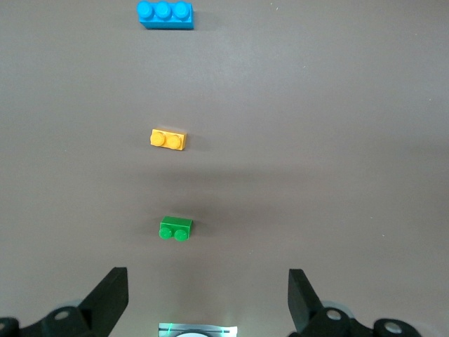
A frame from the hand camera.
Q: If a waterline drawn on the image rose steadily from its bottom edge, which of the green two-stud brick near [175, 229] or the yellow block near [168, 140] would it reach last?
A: The yellow block
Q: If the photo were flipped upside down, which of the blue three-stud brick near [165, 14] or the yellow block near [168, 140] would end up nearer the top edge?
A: The yellow block
